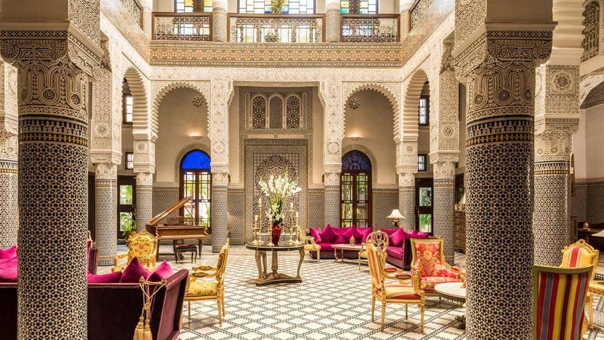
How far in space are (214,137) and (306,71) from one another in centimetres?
276

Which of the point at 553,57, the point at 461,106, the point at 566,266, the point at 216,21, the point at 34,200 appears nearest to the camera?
the point at 34,200

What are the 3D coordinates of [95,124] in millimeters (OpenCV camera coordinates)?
(-3972, -877, 9048)

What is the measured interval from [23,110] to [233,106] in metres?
10.5

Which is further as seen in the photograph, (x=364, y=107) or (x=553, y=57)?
(x=364, y=107)

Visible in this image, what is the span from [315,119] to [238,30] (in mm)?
3360

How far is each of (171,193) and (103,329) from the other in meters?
9.99

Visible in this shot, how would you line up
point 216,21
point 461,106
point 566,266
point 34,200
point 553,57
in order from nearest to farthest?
point 34,200, point 566,266, point 553,57, point 216,21, point 461,106

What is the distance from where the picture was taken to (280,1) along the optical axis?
42.9 ft

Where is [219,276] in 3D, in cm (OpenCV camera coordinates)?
(-91, 116, 523)

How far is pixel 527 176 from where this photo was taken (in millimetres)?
3300

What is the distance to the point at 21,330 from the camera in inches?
122

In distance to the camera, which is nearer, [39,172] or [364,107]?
[39,172]

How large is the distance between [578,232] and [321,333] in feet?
30.9

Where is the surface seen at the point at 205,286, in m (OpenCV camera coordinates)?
(-1.06, 1.27, 5.21)

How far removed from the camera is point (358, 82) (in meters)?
11.8

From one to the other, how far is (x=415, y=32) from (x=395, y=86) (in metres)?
1.55

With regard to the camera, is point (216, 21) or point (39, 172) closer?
point (39, 172)

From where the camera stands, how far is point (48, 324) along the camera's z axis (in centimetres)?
309

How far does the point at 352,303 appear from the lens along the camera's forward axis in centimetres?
639

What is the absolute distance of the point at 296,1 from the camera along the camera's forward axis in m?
13.9

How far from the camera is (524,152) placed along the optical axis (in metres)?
3.29

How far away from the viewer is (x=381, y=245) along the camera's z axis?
9354 mm
